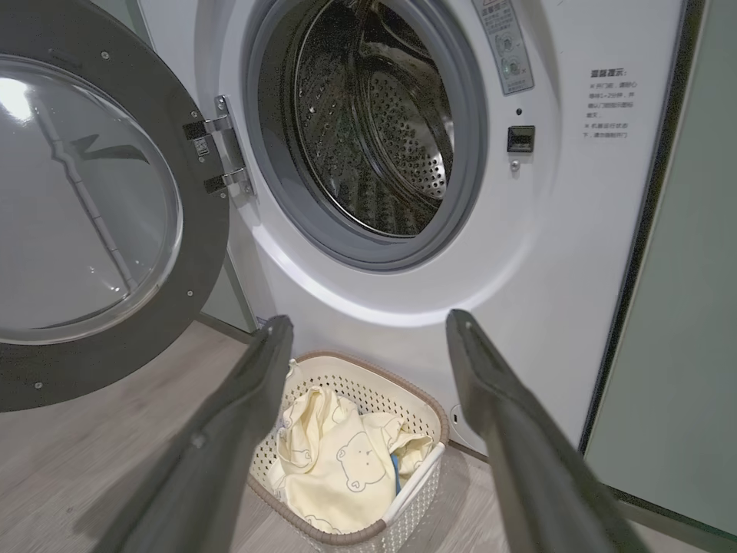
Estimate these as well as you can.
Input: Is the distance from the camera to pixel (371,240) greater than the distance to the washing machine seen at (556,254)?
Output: yes
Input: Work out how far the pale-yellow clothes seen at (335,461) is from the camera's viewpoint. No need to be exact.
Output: 50 cm
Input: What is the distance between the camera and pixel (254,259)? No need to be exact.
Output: 65 cm
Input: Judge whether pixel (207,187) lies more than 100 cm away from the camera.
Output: no
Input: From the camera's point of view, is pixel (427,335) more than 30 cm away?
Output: yes
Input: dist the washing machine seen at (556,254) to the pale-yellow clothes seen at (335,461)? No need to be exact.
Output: 38 cm
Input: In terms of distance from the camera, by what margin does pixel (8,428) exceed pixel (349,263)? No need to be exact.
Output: 28 cm
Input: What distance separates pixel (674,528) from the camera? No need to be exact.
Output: 42 cm
